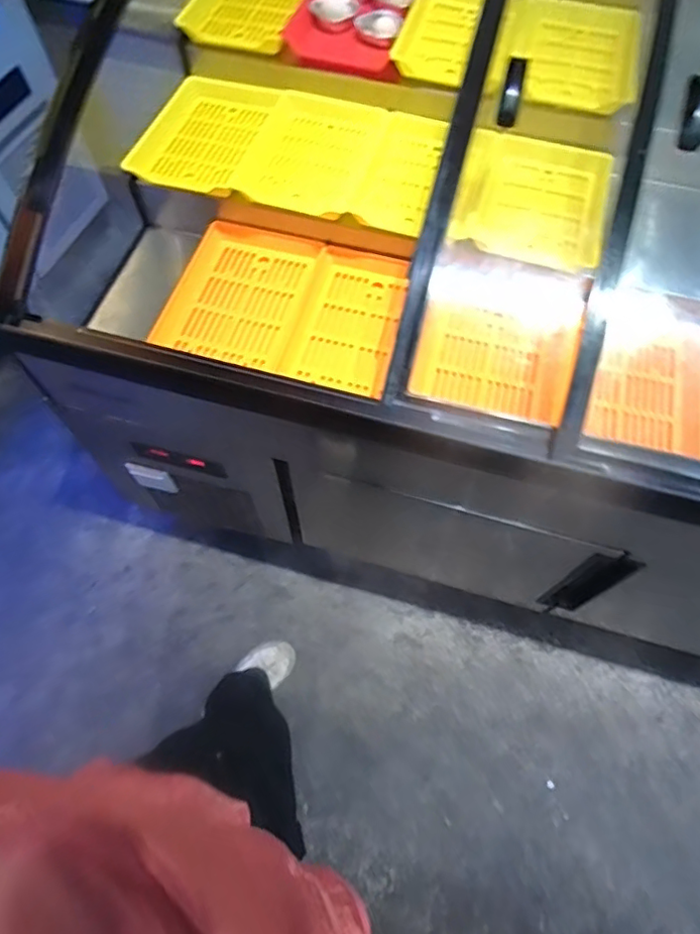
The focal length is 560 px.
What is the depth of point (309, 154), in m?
0.981
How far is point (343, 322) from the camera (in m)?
0.927
